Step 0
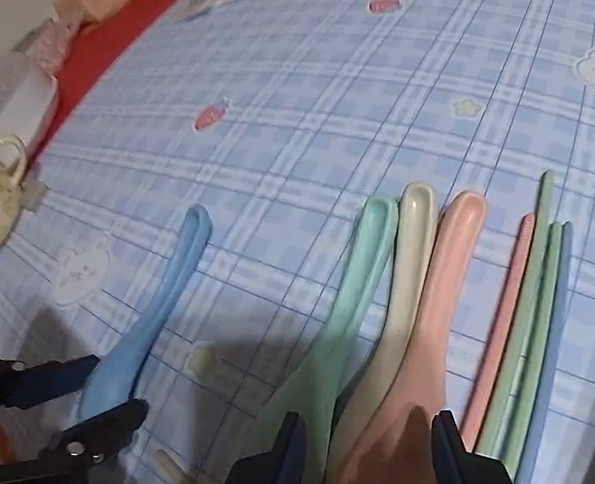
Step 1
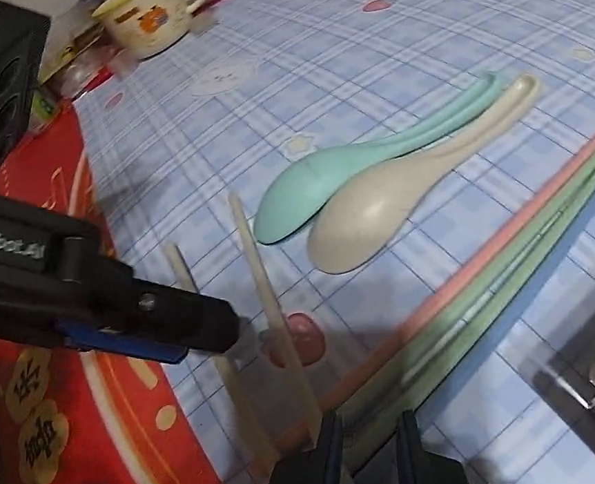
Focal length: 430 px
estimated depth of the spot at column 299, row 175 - 194 millimetres
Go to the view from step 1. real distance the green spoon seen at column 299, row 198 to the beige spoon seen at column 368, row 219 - 35 millimetres
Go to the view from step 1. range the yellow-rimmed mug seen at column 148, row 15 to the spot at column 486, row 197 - 391 millimetres
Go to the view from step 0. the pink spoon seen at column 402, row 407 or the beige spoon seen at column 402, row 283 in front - the pink spoon
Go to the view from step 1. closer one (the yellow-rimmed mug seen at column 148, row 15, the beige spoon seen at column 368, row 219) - the beige spoon
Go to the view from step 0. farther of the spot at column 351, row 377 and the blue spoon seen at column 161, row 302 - the blue spoon seen at column 161, row 302
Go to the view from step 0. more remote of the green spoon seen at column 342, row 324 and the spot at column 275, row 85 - the spot at column 275, row 85
